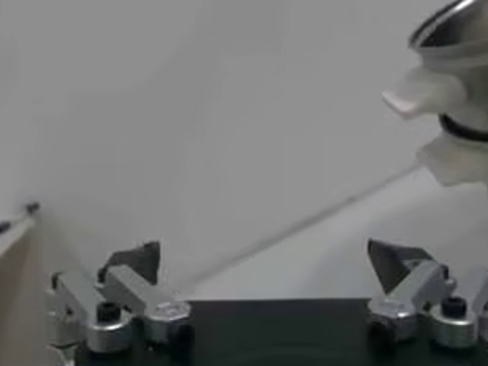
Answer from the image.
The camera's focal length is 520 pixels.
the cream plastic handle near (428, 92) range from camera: 365 mm
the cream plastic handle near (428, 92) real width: 60 mm
